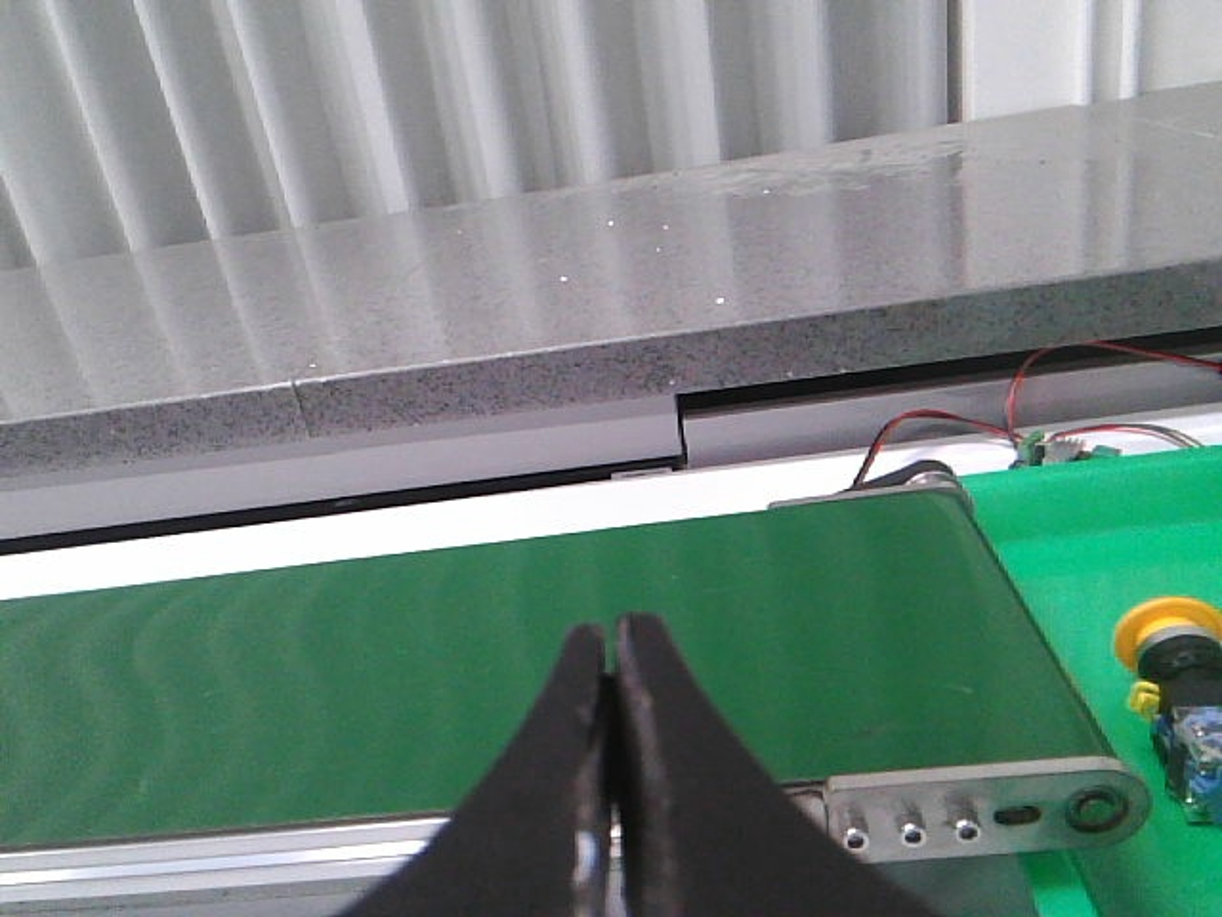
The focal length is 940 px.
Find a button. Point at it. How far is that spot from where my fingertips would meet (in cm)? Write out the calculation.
Where the fingertips would meet: pixel (628, 694), depth ≈ 11.7 cm
Button: pixel (1180, 671), depth ≈ 33.2 cm
Forward = object depth - fingertip depth = 33.2 - 11.7 = 21.5 cm
Right of the fingertips ≈ 19.9 cm
Down from the fingertips ≈ 5.0 cm
Total distance = √(forward² + right² + down²) = √(21.5² + 19.9² + 5.0²) = 29.7 cm
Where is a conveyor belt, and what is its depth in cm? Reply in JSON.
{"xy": [480, 667], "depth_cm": 32.7}
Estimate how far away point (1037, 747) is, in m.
0.254
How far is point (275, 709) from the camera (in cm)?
32.4
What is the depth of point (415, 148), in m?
1.016
